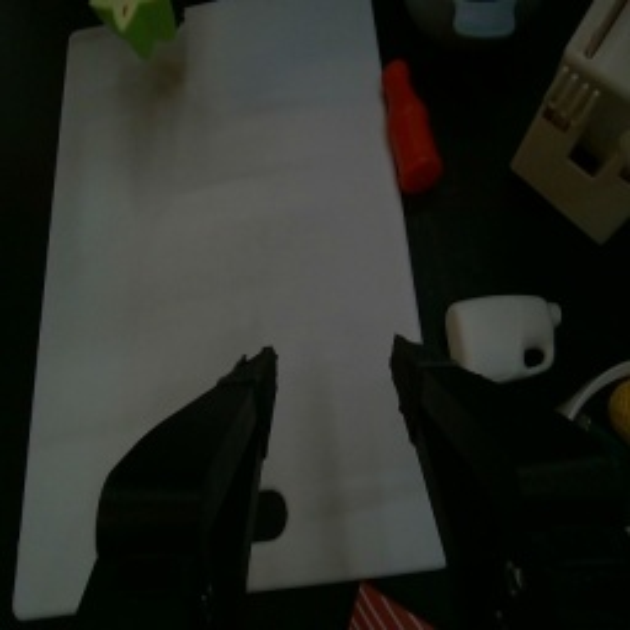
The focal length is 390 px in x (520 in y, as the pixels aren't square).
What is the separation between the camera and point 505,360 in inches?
9.60

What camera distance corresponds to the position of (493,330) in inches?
9.75

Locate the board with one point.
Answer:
(222, 247)
